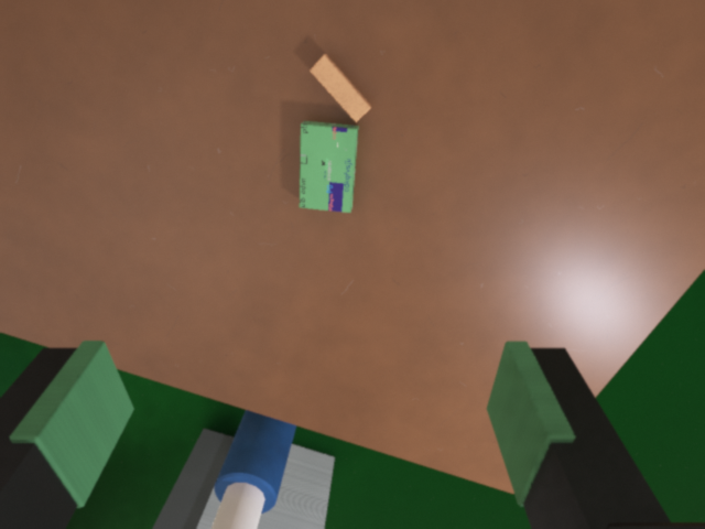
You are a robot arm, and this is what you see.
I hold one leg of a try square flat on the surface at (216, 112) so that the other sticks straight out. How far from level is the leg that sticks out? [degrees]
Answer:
approx. 90 deg
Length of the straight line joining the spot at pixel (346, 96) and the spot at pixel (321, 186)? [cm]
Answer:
approx. 7.9 cm
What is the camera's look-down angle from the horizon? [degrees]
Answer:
approx. 63 deg
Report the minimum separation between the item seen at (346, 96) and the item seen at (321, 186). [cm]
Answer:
approx. 0.4 cm
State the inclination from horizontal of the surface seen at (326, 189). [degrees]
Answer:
approx. 0 deg
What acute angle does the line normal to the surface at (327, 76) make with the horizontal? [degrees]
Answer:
approx. 90 deg
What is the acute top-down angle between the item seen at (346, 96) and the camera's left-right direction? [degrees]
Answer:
approx. 46 deg
